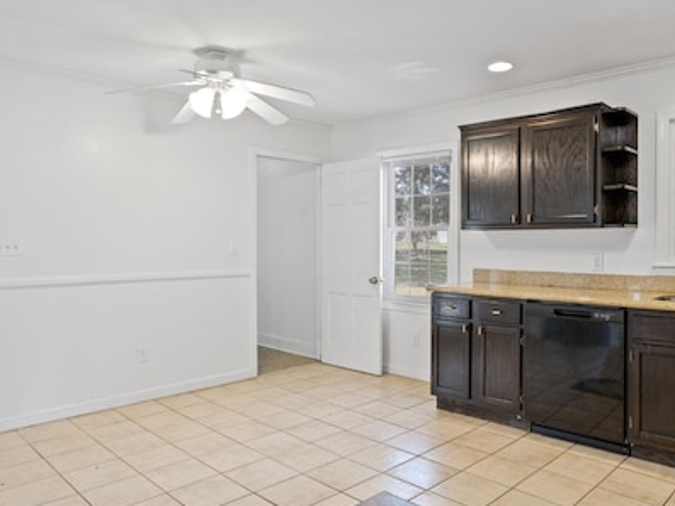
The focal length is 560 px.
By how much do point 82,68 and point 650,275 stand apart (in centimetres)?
419

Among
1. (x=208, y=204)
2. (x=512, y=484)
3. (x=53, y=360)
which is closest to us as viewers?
(x=512, y=484)

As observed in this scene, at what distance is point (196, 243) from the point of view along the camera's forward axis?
16.0 ft

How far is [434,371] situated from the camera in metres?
4.17

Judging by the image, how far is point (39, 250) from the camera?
13.5 feet

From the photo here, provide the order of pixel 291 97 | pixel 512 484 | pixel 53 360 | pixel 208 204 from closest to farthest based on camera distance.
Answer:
pixel 512 484
pixel 291 97
pixel 53 360
pixel 208 204

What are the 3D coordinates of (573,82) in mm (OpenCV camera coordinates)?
(1761, -1271, 3981)

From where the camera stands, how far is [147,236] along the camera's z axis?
4.60 metres

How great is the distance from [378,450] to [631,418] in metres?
1.51

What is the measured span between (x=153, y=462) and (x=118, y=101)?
266 cm

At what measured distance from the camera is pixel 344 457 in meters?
3.31

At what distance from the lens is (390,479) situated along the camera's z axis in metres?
2.98

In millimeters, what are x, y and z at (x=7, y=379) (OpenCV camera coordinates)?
(-2185, 846, 3979)

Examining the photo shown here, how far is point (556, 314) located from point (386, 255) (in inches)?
86.7

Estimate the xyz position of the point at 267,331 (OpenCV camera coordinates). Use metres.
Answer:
(-0.81, 0.95, 6.80)

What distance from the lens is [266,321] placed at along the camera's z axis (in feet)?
22.4

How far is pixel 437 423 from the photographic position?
12.6 ft

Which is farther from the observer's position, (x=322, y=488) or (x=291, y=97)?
(x=291, y=97)

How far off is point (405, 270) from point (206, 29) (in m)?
2.84

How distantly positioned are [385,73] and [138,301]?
2.60m

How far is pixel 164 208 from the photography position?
15.4ft

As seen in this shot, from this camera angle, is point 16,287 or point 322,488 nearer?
point 322,488
